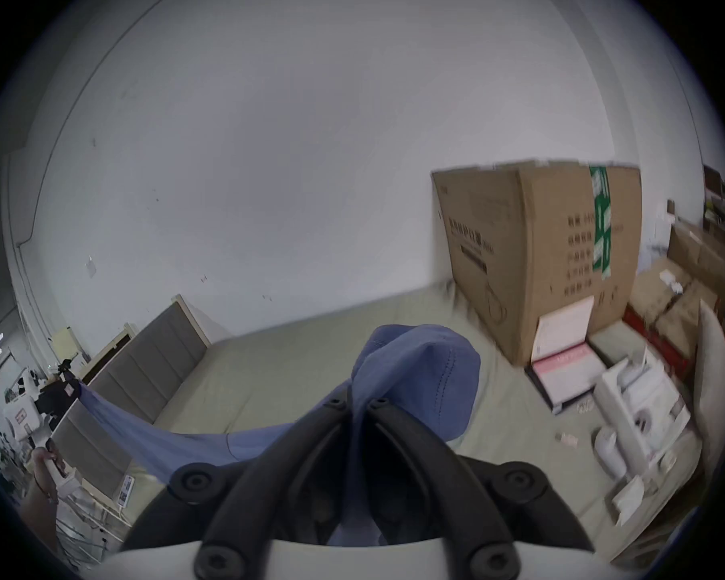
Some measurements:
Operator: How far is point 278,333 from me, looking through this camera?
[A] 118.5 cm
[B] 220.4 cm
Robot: [A]
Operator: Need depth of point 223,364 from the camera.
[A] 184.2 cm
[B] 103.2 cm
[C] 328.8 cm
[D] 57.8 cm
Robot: [B]
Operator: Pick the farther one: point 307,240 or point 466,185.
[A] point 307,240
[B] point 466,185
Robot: [A]
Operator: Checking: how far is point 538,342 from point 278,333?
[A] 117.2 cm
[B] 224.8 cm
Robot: [A]
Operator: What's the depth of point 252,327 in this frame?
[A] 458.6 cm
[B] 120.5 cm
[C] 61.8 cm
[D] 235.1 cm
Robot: [B]
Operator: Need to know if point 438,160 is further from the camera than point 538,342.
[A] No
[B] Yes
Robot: [B]
